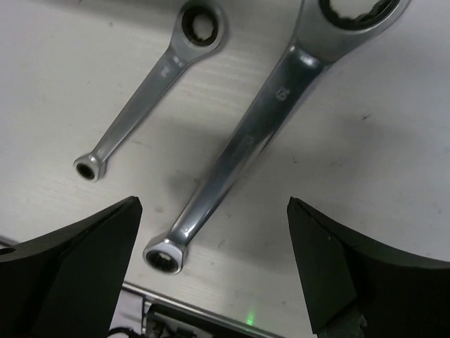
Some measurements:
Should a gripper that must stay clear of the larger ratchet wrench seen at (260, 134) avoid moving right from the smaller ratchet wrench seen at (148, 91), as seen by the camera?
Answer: yes
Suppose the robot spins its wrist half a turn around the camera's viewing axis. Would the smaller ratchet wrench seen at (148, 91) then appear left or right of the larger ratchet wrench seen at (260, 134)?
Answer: right
